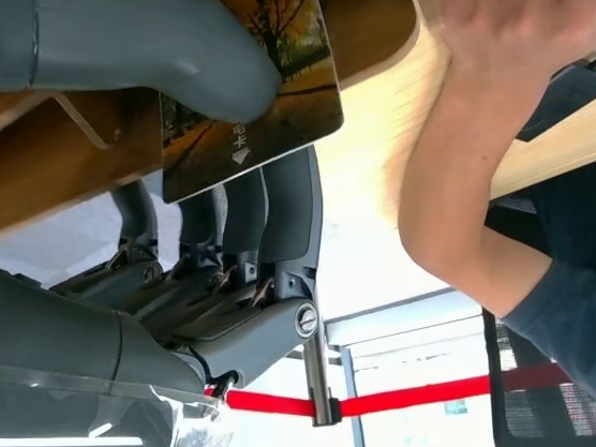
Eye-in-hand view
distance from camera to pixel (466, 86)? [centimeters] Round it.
Around 30 cm
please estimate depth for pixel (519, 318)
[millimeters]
Around 441 mm
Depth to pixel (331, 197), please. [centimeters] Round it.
Around 44 cm
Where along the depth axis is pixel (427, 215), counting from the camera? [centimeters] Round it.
Around 40 cm
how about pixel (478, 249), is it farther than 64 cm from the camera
No
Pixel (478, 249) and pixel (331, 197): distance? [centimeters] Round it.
Around 14 cm
